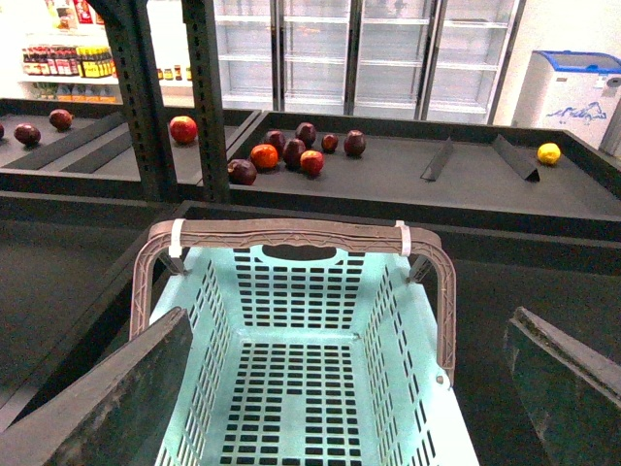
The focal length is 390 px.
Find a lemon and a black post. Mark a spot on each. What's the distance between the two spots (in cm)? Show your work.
Lemon: at (548, 154), depth ≈ 134.7 cm
Black post: at (199, 15), depth ≈ 66.4 cm
Gap in the image plane ≈ 103.2 cm
Depth gap = 134.7 - 66.4 = 68.3 cm
Distance = √(gap in the image plane² + depth gap²) = √(103.2² + 68.3²) = 123.8 cm
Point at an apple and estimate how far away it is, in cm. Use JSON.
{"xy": [26, 133], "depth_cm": 133.5}
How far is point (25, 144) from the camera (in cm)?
135.1
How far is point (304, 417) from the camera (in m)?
0.510
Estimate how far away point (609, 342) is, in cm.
64.3
